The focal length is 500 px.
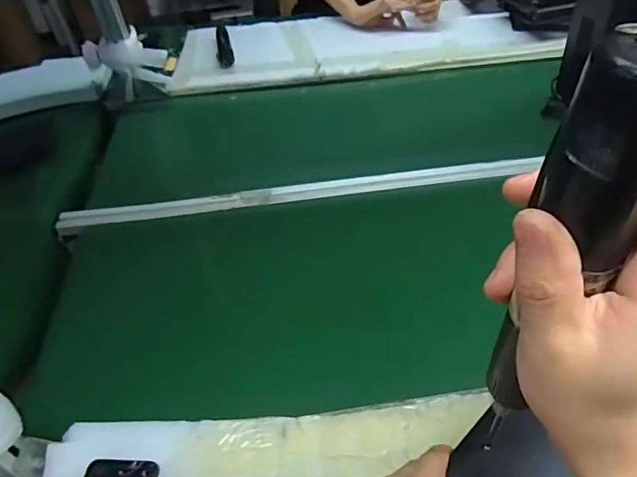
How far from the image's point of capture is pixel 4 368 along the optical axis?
73.0 cm

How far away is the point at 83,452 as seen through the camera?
0.549m

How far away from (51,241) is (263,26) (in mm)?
887

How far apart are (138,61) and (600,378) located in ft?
3.869

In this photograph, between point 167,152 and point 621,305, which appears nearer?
point 621,305

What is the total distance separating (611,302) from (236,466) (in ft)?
1.514

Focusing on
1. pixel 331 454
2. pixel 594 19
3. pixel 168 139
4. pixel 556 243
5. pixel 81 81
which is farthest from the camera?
pixel 81 81

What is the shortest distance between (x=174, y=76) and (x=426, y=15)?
0.689 meters

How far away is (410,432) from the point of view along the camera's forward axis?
1.787 feet

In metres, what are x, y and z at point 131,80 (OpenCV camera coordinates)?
(-0.404, -0.343, 1.155)

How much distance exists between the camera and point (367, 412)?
0.572 m

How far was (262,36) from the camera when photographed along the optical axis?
1383 mm

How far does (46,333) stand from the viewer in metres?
0.751

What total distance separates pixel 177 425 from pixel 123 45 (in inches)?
34.52

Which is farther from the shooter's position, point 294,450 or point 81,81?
point 81,81

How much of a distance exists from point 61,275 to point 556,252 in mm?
828

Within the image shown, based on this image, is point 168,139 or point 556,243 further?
point 168,139

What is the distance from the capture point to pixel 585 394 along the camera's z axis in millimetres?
186

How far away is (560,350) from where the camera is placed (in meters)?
0.184

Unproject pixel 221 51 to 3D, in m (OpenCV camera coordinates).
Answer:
(-0.229, -0.452, 1.269)

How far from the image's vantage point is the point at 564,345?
0.183 m

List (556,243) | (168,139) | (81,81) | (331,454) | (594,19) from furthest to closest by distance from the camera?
(81,81) → (168,139) → (594,19) → (331,454) → (556,243)

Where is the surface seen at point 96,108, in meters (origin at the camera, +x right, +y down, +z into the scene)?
(-0.506, -0.297, 1.220)
